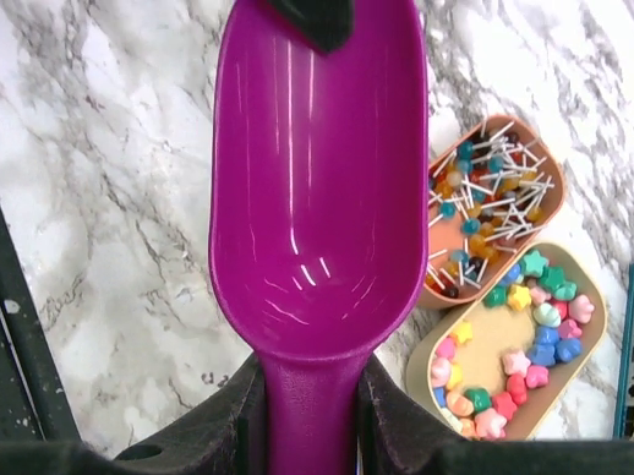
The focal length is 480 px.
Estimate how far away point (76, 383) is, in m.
0.301
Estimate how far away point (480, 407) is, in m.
0.373
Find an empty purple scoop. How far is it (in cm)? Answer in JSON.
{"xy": [311, 184], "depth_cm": 14.9}
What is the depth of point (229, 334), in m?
0.340
